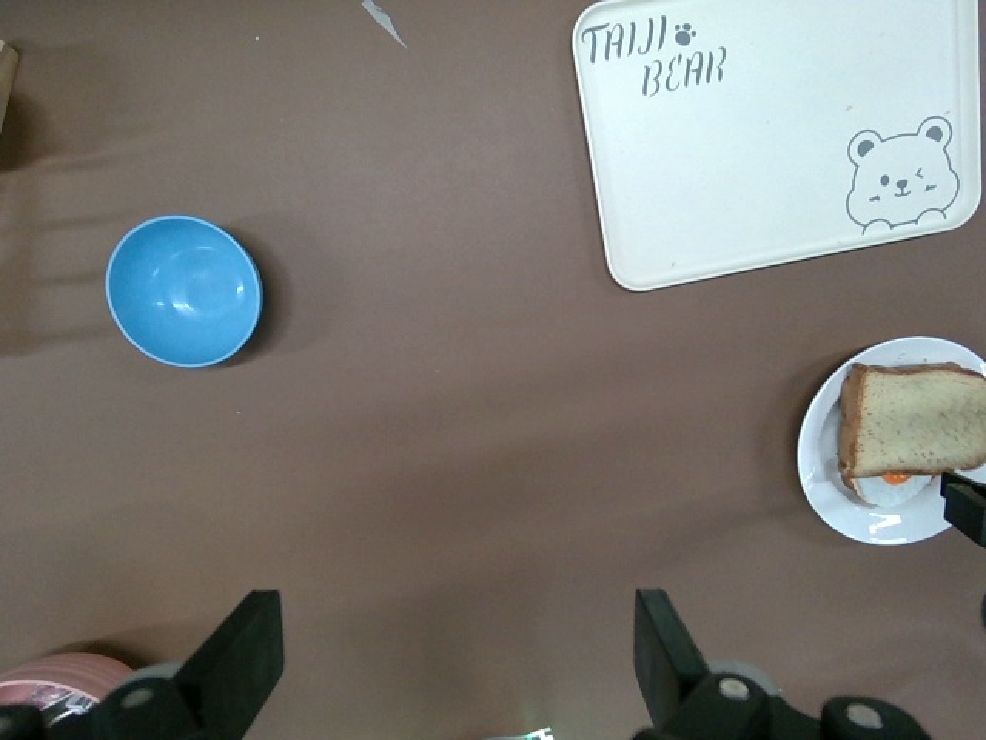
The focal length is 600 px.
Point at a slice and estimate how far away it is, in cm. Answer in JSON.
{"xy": [912, 420], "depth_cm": 57.1}
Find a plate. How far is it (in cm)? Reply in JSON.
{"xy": [825, 478], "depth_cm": 62.6}
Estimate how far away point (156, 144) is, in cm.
55.3
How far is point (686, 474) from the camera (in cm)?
63.5
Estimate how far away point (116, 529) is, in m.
0.624
